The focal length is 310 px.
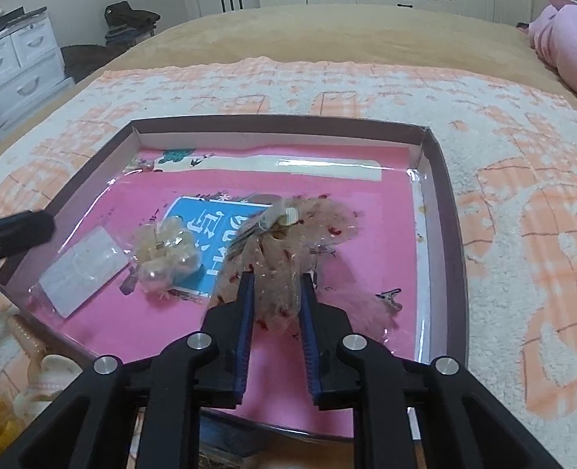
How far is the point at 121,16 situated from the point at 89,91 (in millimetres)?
1818

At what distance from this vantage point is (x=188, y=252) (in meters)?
0.179

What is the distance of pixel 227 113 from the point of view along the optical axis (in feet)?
1.140

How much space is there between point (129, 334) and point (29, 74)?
5.179 ft

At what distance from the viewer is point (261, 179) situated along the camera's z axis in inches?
9.98

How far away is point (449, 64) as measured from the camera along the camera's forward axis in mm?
463

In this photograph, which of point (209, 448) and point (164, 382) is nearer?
point (164, 382)

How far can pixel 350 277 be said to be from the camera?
0.595 ft

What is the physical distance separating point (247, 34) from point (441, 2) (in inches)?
80.46

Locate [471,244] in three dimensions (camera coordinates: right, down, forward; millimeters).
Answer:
(127, 9, 186)

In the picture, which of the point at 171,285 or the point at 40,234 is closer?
the point at 40,234

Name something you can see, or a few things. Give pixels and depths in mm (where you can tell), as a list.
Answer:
- shallow box (443, 199): 182 mm
- small dark clip (391, 300): 153 mm
- tan bed cover (329, 34): 645 mm
- orange-and-white blanket (553, 229)
- sheer pink bow (299, 229)

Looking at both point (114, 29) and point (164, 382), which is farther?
point (114, 29)

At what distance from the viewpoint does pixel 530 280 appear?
0.522 feet

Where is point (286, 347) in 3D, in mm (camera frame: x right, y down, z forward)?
(-1, 61, 158)

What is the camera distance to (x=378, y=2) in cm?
180.6

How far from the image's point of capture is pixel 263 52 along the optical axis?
0.541 meters

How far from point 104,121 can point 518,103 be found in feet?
2.112
